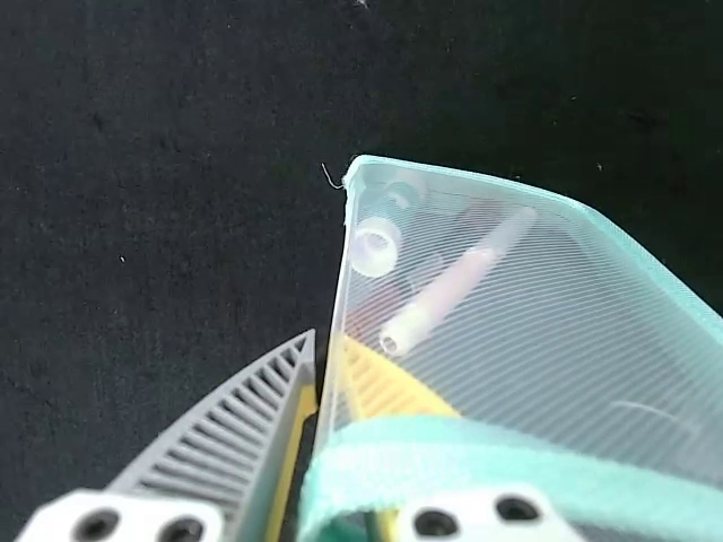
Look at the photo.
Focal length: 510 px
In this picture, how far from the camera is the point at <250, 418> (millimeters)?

The camera is 100 millimeters from the point at <250, 418>.

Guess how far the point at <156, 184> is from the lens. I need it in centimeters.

The depth is 24.4 centimeters.

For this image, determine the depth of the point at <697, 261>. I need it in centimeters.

Depth: 25.3 centimeters.

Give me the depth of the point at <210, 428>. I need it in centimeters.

I'd estimate 9.5 centimeters.

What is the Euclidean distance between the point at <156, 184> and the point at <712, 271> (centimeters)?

27.3 centimeters

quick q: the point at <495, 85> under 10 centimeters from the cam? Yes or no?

no

